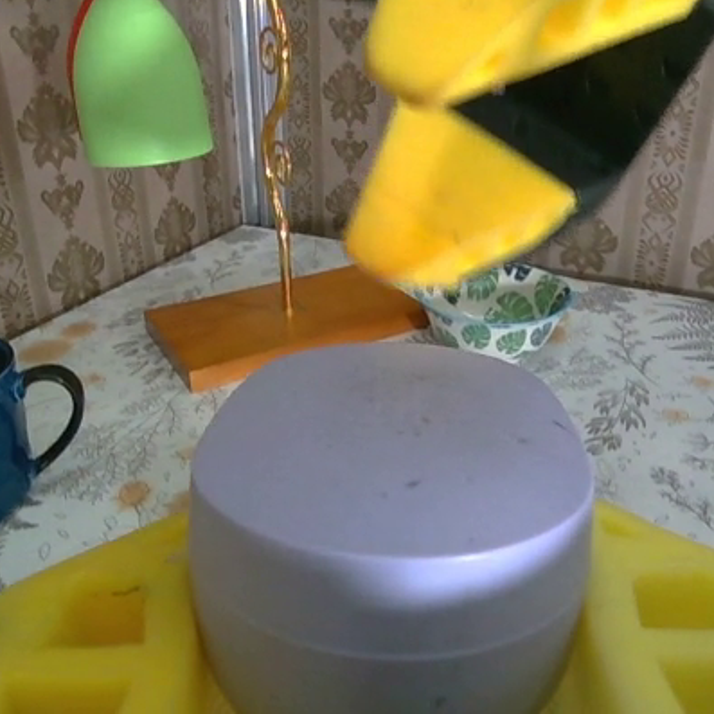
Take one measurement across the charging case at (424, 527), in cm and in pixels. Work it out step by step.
Physical size: about 3.5 cm
Edges: (189, 527), (592, 527)
Size in pixels = 592 - 189 = 403 px
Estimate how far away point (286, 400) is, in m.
0.075
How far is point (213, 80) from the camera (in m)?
0.792
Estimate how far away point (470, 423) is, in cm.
7.2
